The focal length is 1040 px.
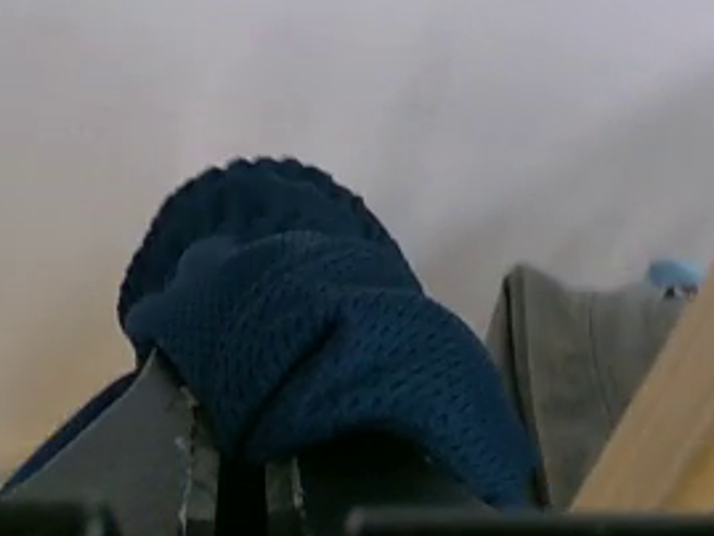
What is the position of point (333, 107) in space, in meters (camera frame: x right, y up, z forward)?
(-0.015, 0.090, 0.580)

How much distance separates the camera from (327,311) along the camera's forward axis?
0.10m

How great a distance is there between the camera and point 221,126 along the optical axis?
0.58m

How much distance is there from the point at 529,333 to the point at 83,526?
43.2cm

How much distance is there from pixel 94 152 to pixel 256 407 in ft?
1.65

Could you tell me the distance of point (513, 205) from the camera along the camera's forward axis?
664 millimetres

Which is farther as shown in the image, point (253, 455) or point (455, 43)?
point (455, 43)

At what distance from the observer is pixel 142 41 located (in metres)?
0.53

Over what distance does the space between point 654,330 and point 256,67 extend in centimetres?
24.7

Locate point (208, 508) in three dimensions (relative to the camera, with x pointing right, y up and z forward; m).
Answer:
(-0.012, -0.018, 0.080)

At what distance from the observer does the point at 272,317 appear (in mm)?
103

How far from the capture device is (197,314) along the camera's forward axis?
0.353 feet

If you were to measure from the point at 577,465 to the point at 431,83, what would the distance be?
0.25 metres

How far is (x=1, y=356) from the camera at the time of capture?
684 mm

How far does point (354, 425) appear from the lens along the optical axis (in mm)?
95

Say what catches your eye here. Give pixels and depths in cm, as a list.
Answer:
- navy fabric (317, 330): 10.1 cm
